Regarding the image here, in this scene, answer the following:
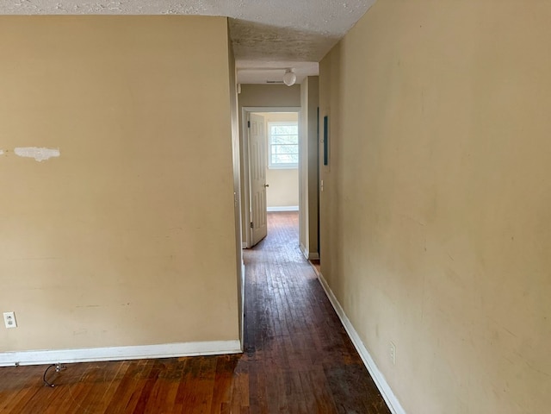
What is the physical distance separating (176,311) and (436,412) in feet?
5.71

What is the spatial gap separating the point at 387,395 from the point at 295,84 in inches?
166

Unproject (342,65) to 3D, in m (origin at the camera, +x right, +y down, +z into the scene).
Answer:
(0.53, -1.11, 2.85)

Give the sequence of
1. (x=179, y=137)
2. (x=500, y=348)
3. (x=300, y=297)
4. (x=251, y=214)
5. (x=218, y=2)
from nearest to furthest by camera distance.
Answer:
(x=500, y=348) → (x=218, y=2) → (x=179, y=137) → (x=300, y=297) → (x=251, y=214)

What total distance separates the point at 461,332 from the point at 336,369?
1267mm

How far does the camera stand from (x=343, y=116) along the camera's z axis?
9.39 ft

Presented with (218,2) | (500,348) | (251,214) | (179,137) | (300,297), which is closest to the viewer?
(500,348)

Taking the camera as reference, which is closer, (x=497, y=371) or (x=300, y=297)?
(x=497, y=371)

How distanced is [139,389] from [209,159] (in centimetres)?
152

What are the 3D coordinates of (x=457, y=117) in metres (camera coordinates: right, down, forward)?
(0.66, -0.32, 1.31)

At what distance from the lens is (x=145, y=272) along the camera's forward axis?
2523 millimetres

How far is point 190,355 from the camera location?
2.60 m

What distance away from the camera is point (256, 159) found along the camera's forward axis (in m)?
5.71

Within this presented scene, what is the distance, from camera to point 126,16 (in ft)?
7.48

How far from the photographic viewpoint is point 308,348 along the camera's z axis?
8.76 feet

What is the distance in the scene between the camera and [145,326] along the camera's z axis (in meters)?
2.57

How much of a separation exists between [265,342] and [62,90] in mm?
2247

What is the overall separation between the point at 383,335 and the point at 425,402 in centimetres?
52

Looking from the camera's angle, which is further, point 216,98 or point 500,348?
point 216,98

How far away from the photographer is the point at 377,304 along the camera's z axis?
7.30 ft

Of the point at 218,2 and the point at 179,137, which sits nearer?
the point at 218,2

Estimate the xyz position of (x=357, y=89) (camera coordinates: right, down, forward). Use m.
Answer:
(0.56, -0.81, 2.48)

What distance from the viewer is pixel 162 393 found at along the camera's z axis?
219cm
